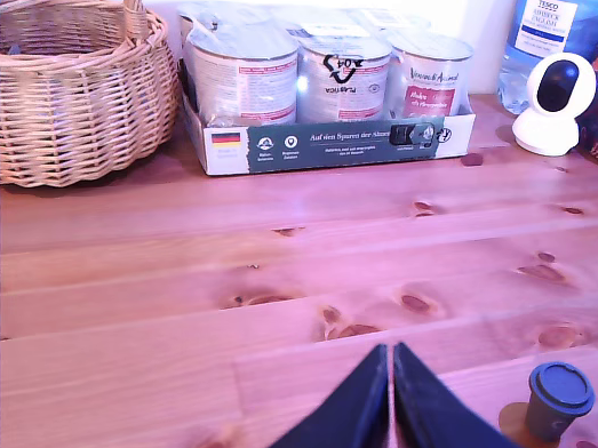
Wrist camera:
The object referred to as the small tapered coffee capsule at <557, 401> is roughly 5 cm long.
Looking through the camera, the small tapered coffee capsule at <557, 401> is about 30 cm away.
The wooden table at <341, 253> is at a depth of 45 cm.
